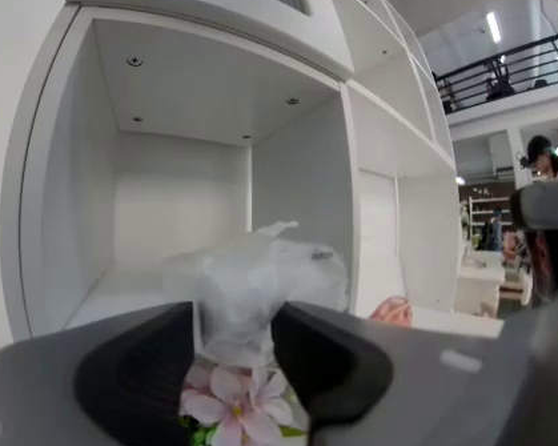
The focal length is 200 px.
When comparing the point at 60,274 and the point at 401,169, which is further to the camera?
the point at 401,169

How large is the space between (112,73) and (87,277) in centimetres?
21.1

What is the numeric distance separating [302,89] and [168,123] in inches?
7.96

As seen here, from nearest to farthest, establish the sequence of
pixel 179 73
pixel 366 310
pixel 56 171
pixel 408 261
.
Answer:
pixel 56 171, pixel 179 73, pixel 366 310, pixel 408 261

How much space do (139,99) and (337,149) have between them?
0.248 m

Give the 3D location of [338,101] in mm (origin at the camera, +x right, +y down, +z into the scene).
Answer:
(77, -140, 217)

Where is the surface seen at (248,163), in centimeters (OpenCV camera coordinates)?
(-6.2, -12.7, 40.9)

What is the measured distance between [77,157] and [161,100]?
13.5 cm

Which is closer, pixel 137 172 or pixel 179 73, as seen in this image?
pixel 179 73

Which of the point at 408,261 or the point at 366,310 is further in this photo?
the point at 408,261

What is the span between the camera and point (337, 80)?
8.24 inches

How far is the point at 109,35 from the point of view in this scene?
0.081 metres

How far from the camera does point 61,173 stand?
0.266 feet

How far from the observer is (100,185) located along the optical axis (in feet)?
0.581

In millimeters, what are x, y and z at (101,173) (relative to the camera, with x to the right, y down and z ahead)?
(-210, -57, 177)

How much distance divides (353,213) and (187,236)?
0.278m

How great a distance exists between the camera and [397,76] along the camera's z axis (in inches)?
19.26

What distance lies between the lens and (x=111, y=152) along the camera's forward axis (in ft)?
0.691

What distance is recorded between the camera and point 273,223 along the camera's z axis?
0.332m

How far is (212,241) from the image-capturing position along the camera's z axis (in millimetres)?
371

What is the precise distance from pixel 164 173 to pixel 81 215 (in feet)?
0.674

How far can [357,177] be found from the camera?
22.0cm

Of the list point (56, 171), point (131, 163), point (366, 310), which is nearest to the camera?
point (56, 171)
